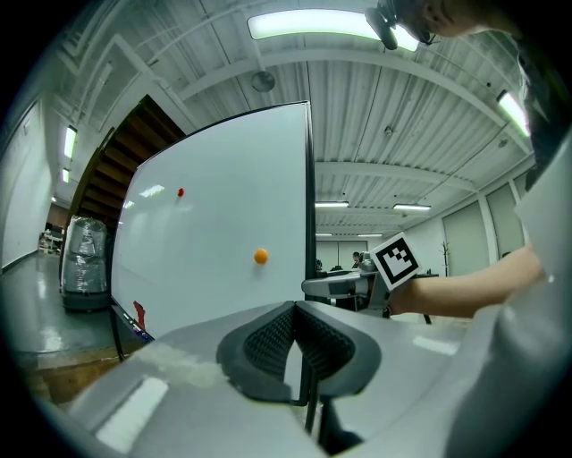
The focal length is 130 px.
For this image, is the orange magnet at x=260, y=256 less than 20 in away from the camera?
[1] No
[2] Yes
2
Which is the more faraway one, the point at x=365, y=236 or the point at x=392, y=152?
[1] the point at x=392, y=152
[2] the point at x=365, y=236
2
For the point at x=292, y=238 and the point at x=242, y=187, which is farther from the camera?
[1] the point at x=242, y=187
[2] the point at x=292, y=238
1
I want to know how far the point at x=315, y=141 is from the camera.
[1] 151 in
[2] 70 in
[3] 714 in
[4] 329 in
2
